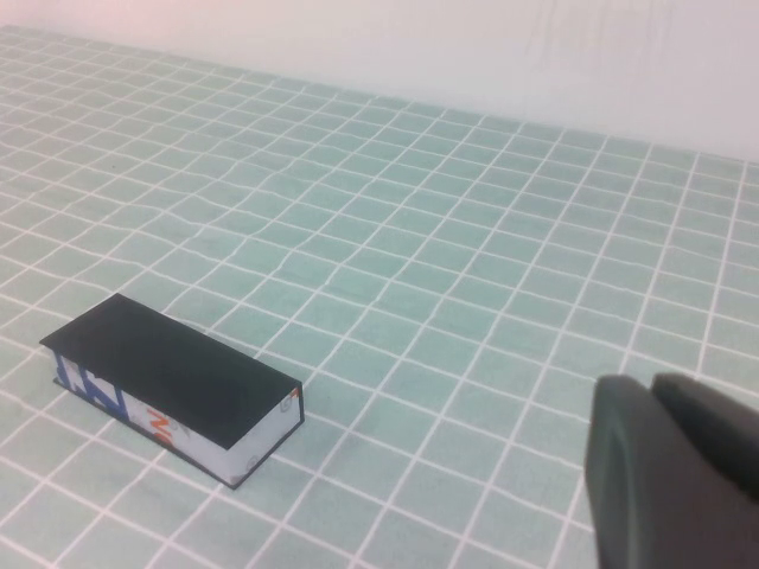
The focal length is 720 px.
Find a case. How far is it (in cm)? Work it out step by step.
Location: (172, 384)
Endpoints: (141, 431), (200, 333)
Size in pixels = √((200 - 141)² + (431 - 333)²) = 114 px
Real size ≈ 7.4 cm
Distance = focal length × real size / size in pixels = 720 × 7.4 / 114 = 46.7 cm
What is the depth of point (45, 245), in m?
0.645
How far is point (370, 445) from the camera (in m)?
0.463
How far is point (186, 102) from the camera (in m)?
0.897
